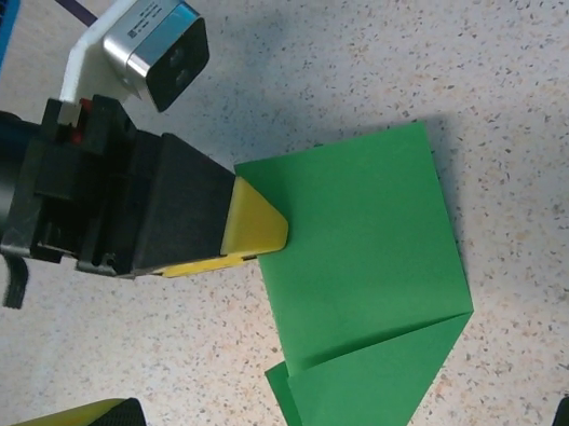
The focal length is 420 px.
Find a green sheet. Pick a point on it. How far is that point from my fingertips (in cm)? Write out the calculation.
Where the fingertips would meet: pixel (348, 420), depth ≈ 9.3 cm
Green sheet: pixel (367, 285), depth ≈ 21.2 cm
Ahead = object depth - fingertip depth = 21.2 - 9.3 = 11.9 cm
Right of the fingertips ≈ 1.2 cm
Down from the fingertips ≈ -2.4 cm
Distance = sqrt(ahead^2 + right^2 + down^2) = sqrt(11.9^2 + 1.2^2 + (-2.4)^2) = 12.2 cm
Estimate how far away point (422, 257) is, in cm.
21.4
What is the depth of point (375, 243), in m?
0.214
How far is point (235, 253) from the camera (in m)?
0.183
